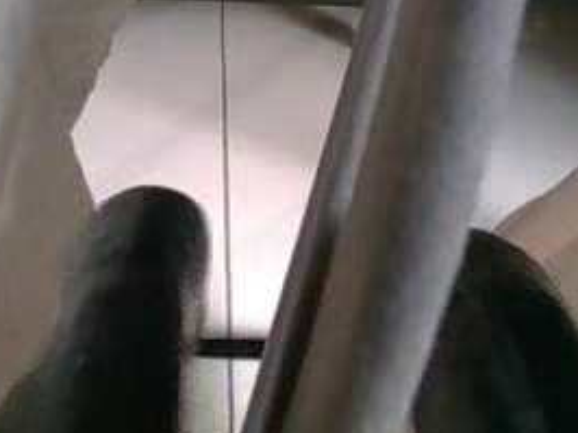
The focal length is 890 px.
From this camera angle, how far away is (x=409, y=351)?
0.063 metres

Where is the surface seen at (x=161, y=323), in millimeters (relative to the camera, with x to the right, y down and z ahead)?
(-11, 9, 75)

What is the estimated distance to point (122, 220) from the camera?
0.291ft

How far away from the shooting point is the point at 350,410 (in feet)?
0.211

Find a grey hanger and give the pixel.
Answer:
(398, 170)

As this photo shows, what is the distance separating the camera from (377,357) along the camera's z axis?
0.063 m

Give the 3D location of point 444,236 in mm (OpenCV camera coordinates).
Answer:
(10, 1, 62)

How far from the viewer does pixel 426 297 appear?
0.063m

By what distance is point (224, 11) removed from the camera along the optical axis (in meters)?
0.966

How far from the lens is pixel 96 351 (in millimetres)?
70

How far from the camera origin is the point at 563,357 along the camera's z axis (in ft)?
0.245
